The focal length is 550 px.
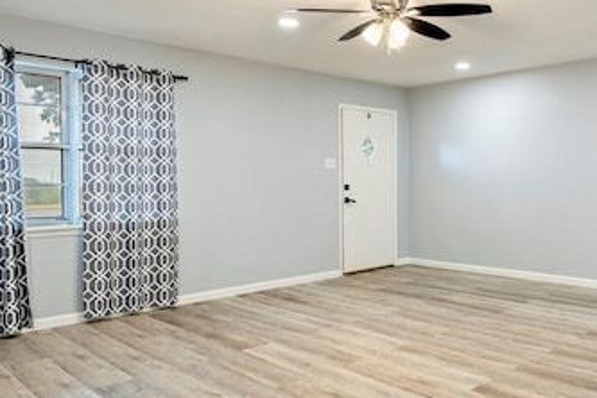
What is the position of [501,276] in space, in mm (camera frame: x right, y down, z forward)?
(2573, 991, 6591)

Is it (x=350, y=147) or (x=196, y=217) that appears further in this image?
(x=350, y=147)

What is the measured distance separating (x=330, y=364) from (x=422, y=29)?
7.91 feet

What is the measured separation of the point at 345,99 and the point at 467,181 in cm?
195

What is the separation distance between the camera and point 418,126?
783cm

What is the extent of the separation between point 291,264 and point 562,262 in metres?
3.21

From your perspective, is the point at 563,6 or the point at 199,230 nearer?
the point at 563,6

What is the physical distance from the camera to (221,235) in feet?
20.0

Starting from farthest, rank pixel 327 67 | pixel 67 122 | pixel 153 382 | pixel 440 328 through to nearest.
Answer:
pixel 327 67 → pixel 67 122 → pixel 440 328 → pixel 153 382

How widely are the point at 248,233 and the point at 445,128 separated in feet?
10.2

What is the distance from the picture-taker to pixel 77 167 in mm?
5301

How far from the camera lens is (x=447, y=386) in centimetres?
316

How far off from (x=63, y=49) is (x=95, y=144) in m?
0.83

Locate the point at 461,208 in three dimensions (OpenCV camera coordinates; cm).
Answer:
(223, 13, 719)

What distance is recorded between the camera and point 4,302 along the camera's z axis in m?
4.80

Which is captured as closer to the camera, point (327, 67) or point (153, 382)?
point (153, 382)

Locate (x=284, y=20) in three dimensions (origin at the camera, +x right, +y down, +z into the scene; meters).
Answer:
(-0.09, -1.48, 4.70)

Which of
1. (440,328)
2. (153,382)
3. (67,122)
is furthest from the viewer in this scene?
(67,122)

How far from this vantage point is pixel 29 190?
5.20m

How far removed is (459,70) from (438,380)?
442 cm

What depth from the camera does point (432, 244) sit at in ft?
25.1

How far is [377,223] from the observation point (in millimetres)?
7580

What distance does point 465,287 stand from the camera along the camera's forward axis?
19.9 feet
